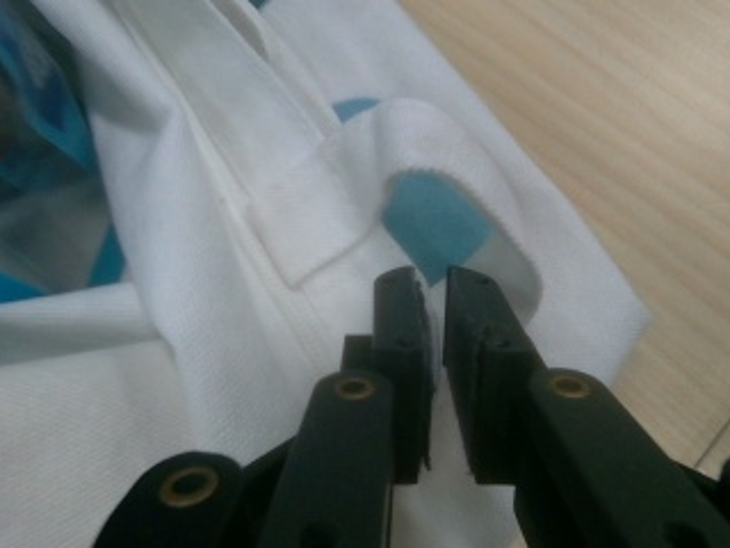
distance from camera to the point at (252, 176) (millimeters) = 128
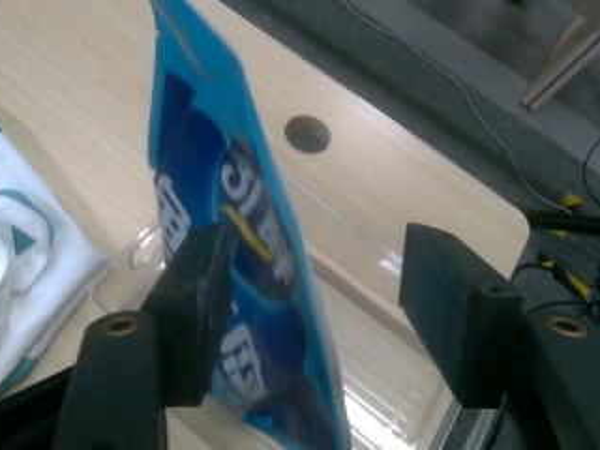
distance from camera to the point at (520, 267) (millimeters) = 1143
